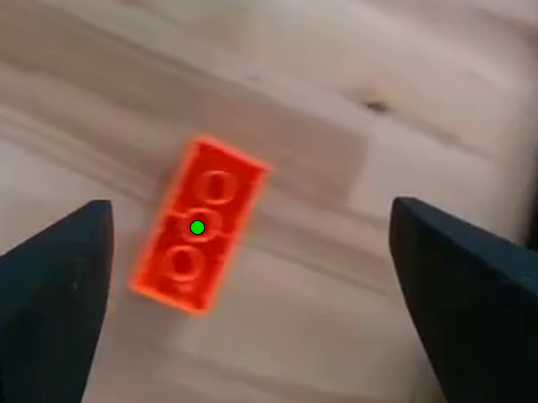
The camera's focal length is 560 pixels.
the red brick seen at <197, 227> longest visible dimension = 6.6 centimetres
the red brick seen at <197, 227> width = 3.4 centimetres
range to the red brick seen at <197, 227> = 21.9 centimetres
